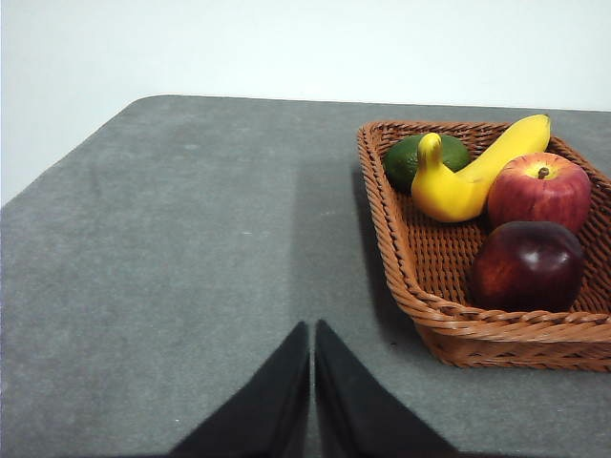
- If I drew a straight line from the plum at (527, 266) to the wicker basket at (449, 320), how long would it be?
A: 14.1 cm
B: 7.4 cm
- B
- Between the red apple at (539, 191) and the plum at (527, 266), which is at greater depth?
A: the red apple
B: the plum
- A
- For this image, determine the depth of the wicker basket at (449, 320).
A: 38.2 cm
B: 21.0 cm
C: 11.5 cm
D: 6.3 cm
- B
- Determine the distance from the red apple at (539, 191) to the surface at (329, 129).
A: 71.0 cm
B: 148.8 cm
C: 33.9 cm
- C
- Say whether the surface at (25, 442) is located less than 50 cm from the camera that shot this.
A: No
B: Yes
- B
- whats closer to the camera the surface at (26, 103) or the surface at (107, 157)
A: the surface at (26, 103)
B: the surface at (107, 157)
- B
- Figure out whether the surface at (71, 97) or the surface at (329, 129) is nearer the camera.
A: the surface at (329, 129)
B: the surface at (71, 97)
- A
